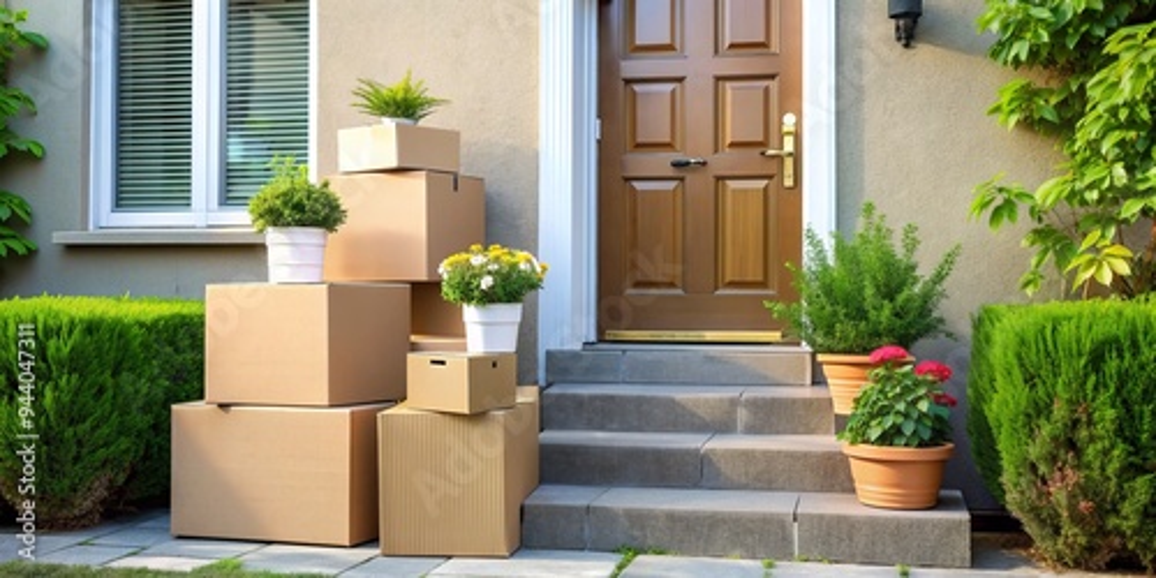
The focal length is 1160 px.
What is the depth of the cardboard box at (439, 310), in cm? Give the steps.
Endpoints: (437, 281), (437, 336)
Actual size ≈ 23.8 cm
Size in the image = 336 − 281 = 55 px
Distance from the camera = focal length × actual size / size in the image = 1160 × 23.8 / 55 = 502.0 cm
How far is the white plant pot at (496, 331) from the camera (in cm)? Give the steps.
Endpoints: (462, 318), (521, 318)
Actual size ≈ 22.7 cm
Size in the image = 521 − 462 = 59 px
Distance from the camera = focal length × actual size / size in the image = 1160 × 22.7 / 59 = 446.3 cm
